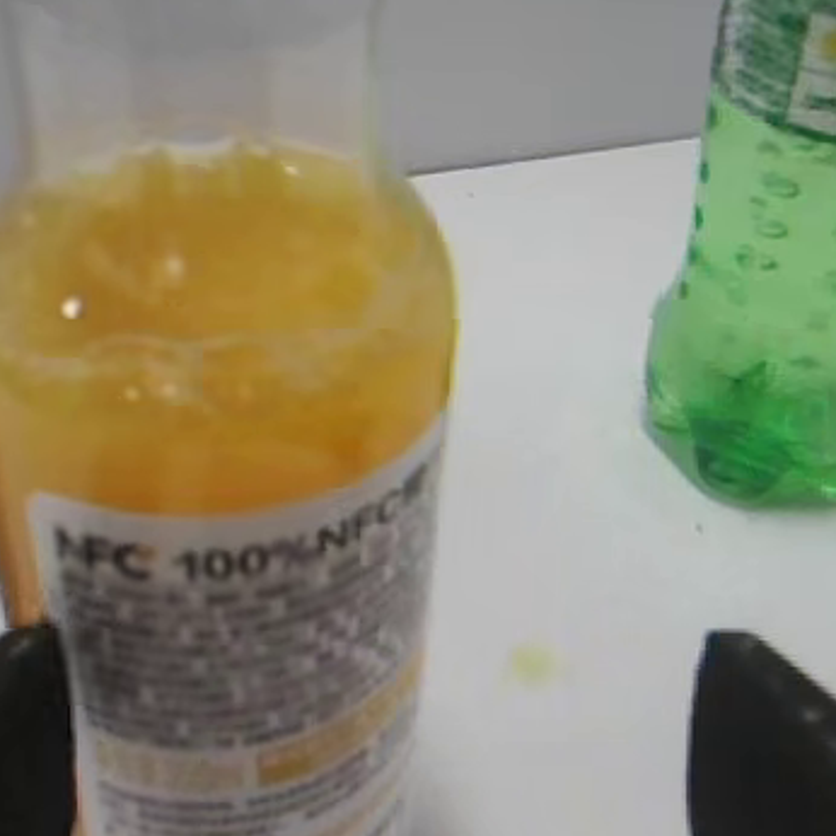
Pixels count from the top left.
> The NFC orange juice located at column 211, row 581: lateral and vertical shift needed to align the TCP, in cm?
2 to the left, 2 up
> distance from camera to the NFC orange juice located at column 211, row 581, in cm? Digits only.
11
